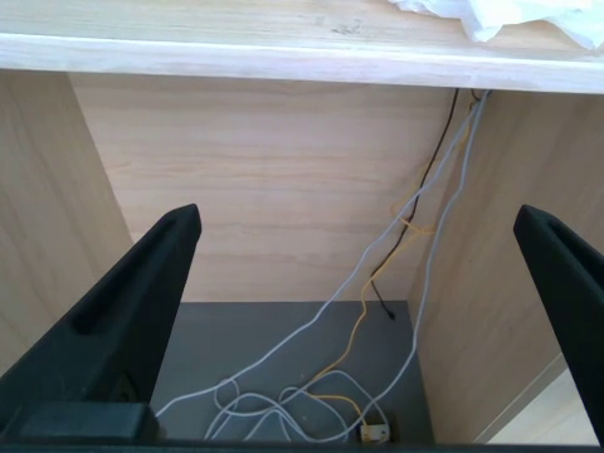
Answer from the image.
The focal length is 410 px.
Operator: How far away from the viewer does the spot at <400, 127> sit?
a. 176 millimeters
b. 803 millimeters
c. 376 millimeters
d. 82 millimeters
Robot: b
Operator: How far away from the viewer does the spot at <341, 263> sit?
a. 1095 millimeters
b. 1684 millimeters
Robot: a
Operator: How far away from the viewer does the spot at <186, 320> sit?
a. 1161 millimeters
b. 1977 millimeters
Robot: a
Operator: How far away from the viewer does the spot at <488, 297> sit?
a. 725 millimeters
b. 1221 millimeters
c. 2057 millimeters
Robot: a
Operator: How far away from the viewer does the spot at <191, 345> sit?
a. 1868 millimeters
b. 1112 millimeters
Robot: b
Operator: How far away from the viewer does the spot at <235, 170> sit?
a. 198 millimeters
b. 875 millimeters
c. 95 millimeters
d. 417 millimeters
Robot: b
